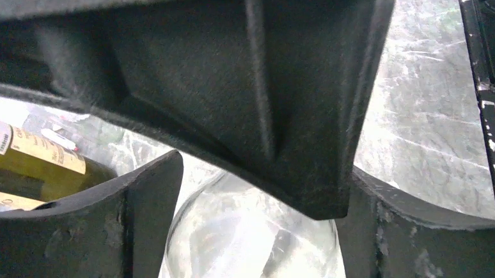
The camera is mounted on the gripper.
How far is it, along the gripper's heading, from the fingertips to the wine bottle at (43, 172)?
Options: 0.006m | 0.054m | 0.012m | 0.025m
0.054m

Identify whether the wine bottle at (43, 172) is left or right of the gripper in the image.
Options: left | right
left

